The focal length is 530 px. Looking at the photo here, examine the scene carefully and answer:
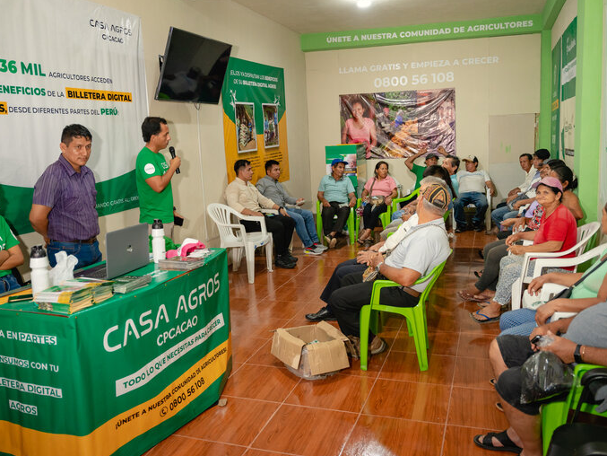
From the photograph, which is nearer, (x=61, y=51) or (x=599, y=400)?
(x=599, y=400)

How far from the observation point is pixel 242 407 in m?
3.05

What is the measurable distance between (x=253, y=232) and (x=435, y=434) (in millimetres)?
3897

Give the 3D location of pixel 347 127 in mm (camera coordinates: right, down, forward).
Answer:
(787, -1788, 9462)

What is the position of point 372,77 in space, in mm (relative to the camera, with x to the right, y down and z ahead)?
(1202, -2612, 9176)

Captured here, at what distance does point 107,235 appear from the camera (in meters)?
2.62

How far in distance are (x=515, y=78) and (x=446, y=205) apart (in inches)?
243

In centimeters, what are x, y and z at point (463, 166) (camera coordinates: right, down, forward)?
(272, -105, 901)

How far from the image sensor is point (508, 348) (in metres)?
2.57

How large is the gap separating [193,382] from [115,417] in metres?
0.56

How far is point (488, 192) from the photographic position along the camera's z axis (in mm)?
8162

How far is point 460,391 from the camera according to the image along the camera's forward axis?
3.13 metres

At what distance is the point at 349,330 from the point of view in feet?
11.9

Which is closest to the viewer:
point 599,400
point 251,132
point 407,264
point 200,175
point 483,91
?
point 599,400

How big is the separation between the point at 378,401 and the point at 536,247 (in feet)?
5.63

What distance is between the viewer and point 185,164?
574 cm

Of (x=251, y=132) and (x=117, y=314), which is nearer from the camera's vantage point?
(x=117, y=314)

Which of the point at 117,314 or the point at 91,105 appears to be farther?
the point at 91,105

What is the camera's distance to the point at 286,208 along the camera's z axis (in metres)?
7.09

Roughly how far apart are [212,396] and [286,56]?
256 inches

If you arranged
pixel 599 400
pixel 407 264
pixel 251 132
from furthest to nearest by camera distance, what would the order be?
1. pixel 251 132
2. pixel 407 264
3. pixel 599 400

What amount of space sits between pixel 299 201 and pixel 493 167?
12.3ft

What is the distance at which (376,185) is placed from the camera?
7.69 meters
